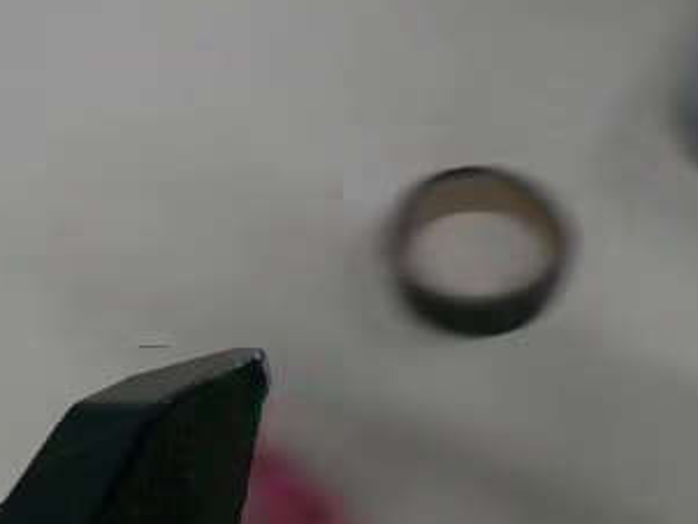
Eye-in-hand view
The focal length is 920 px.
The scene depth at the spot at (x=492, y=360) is 0.198m.
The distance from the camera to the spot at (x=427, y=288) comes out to 0.207m.
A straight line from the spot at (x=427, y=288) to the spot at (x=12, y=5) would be 0.149m long.
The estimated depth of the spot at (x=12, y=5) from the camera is 0.273m.
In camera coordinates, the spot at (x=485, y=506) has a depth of 0.179m.
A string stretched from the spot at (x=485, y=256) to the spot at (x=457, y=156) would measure 0.030m.
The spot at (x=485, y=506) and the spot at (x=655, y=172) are 0.096m apart.
